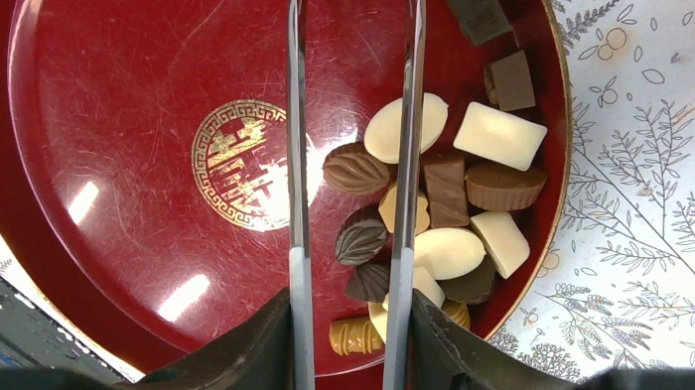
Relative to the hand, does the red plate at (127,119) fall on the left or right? Left.
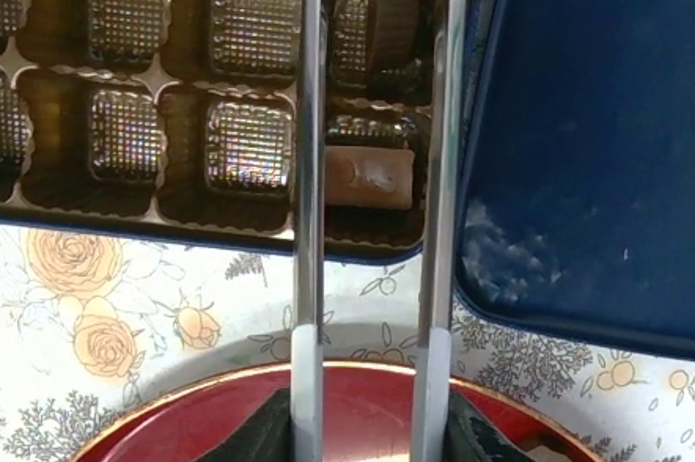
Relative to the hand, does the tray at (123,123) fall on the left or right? Left.
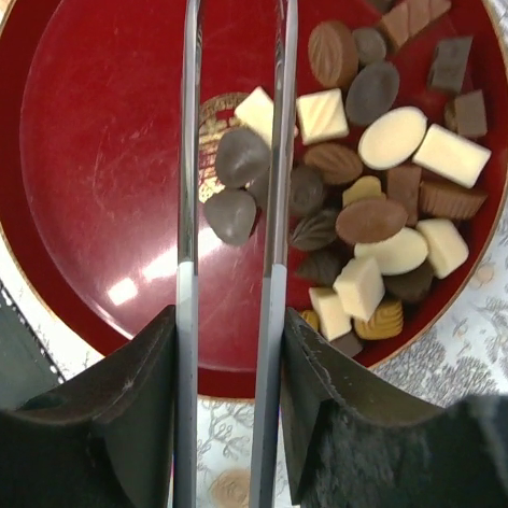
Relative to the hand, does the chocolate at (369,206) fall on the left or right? Right.
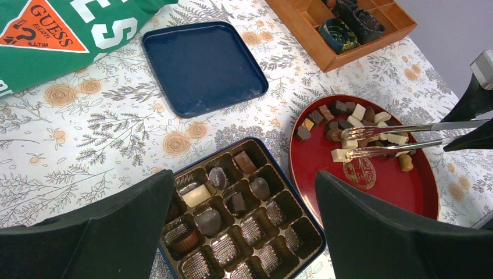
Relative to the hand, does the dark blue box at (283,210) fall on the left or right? Right.
